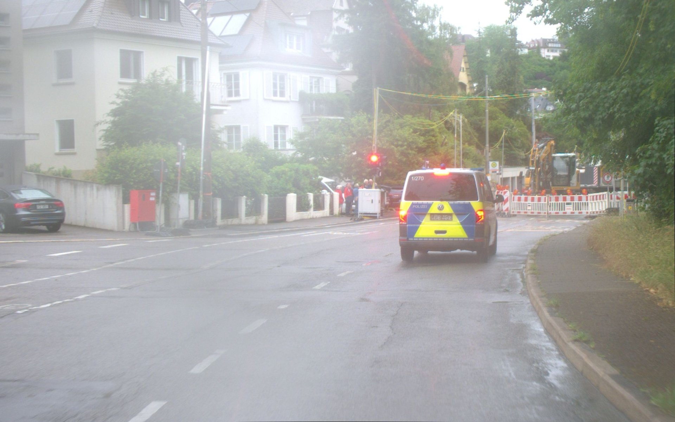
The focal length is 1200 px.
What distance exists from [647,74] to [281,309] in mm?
10393

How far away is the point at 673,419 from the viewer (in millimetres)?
7302

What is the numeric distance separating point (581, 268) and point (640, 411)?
13364 millimetres

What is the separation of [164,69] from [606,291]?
40455mm

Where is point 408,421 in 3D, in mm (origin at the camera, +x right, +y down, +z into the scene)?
(482, 1403, 7909)

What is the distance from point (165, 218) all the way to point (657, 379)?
1161 inches

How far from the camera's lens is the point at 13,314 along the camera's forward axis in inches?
578

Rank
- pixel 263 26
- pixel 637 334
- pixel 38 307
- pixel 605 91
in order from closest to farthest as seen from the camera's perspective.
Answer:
1. pixel 637 334
2. pixel 38 307
3. pixel 605 91
4. pixel 263 26

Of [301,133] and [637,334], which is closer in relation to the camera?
[637,334]

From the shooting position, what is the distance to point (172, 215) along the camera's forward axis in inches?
1504

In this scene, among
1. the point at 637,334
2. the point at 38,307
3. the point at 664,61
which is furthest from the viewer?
the point at 664,61

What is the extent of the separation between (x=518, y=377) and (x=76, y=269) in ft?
48.2

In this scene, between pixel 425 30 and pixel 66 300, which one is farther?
pixel 425 30

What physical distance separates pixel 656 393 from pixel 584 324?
4.14 m

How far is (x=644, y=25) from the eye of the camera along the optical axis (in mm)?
23085

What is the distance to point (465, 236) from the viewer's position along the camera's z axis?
24.4 m

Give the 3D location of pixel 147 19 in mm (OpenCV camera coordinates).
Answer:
(-8337, -8288, 53592)

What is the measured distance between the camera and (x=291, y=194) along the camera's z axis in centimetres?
5096

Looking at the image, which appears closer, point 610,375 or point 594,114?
point 610,375

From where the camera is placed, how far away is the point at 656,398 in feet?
26.5

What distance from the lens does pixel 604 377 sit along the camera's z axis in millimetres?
9292

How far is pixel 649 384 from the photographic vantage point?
28.8 ft

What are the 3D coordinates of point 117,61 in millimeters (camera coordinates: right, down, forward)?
(-9344, -6224, 51793)
